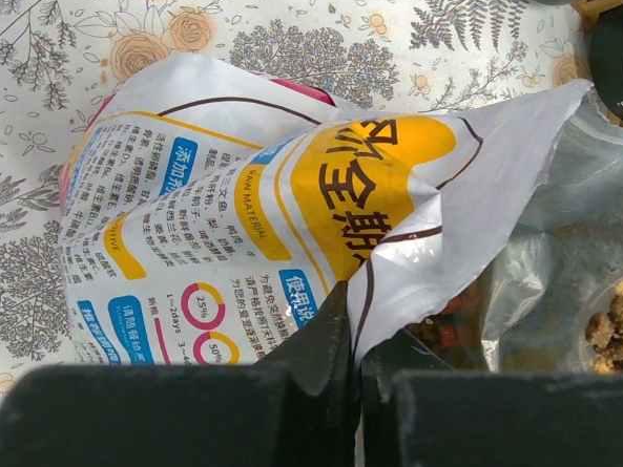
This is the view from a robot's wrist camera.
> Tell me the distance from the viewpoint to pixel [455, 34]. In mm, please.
370mm.
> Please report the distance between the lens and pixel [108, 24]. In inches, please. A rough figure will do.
Depth: 13in.
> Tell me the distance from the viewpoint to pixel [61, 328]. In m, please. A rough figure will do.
The depth is 0.35m.
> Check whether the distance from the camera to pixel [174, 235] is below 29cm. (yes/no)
yes
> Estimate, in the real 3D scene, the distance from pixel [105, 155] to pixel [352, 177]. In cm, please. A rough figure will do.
About 13cm, straight-line.
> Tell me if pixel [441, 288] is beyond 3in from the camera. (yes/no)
yes
